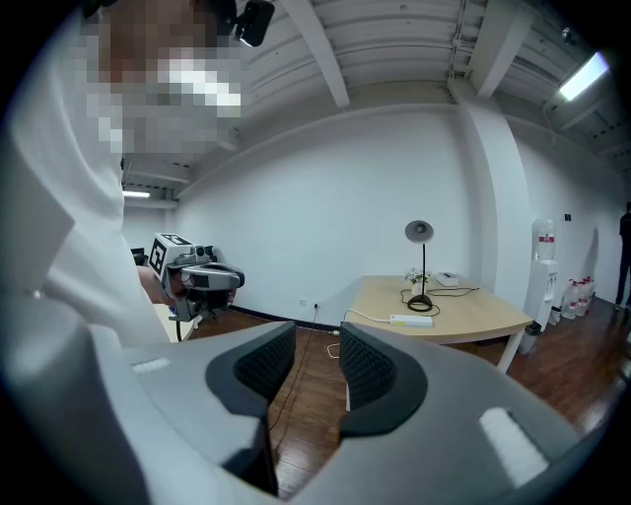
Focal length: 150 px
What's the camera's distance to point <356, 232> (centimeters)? 148
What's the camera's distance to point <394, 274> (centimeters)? 137
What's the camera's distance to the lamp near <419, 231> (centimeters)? 66
